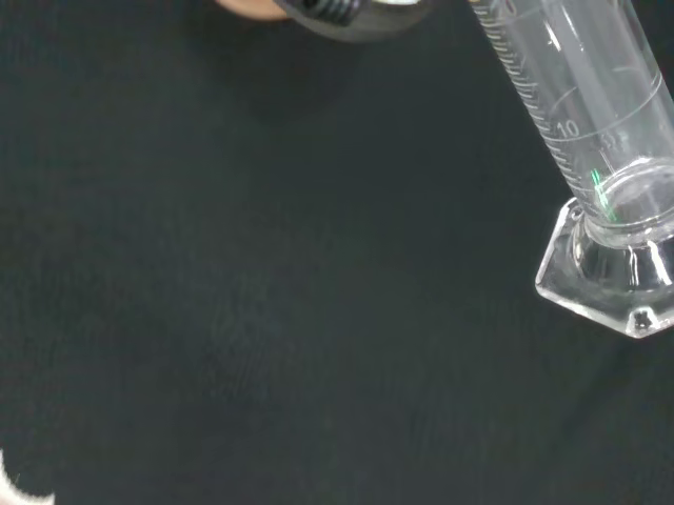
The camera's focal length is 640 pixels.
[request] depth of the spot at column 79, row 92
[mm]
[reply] Approximately 308 mm.
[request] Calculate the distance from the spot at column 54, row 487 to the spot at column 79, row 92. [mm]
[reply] About 195 mm, straight-line.
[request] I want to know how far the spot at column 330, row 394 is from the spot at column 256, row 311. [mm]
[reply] 54 mm or so.
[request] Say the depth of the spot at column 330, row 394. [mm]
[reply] 313 mm or so.
